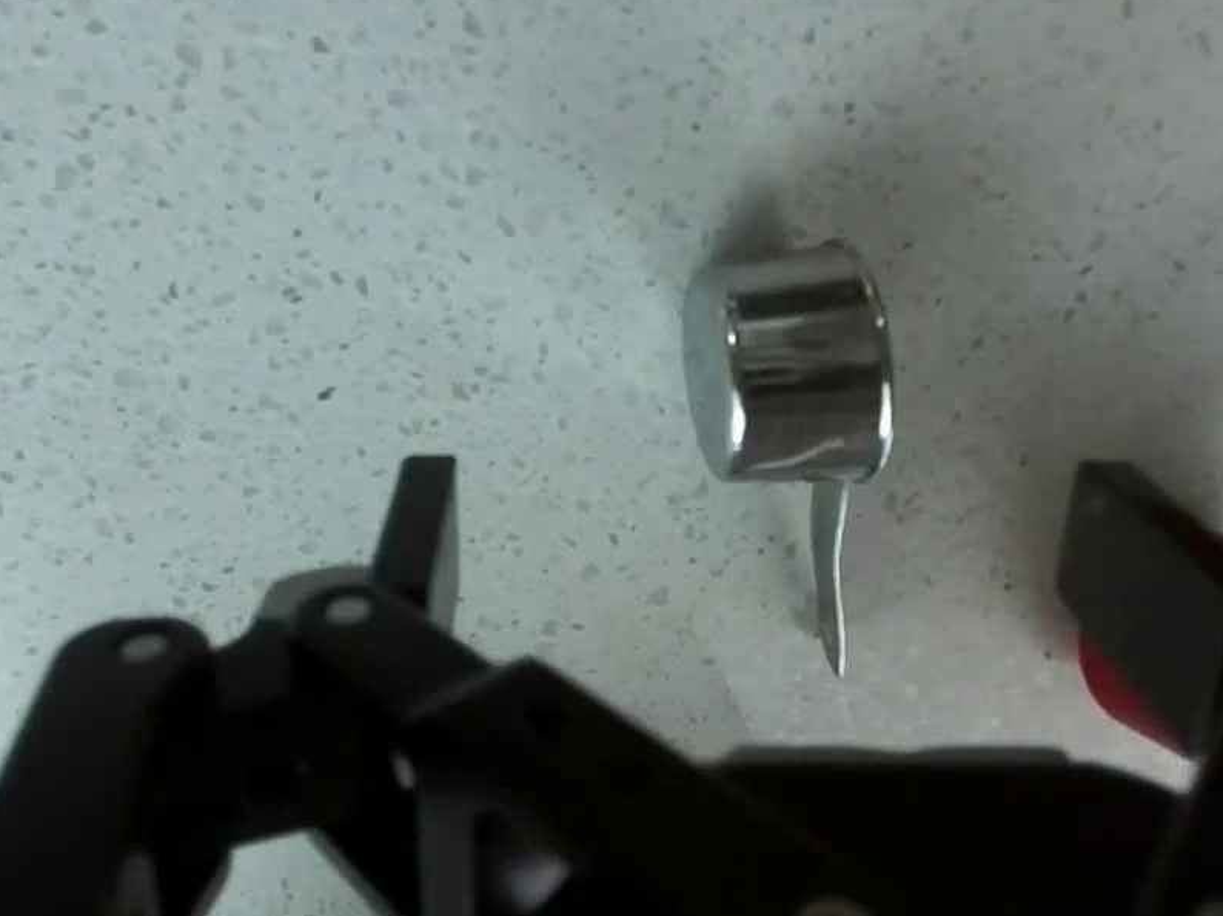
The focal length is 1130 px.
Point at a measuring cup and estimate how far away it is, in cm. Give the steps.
Position in the image: (794, 367)
Endpoints: (708, 469), (889, 451)
Size in the image = √((889 − 708)² + (469 − 451)²) = 182 px
Actual size ≈ 3.8 cm
Distance from the camera = focal length × actual size ÷ size in the image = 1130 × 3.8 ÷ 182 = 23.6 cm
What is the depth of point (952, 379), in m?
0.289
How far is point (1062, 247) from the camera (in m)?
0.283
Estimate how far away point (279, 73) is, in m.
0.227
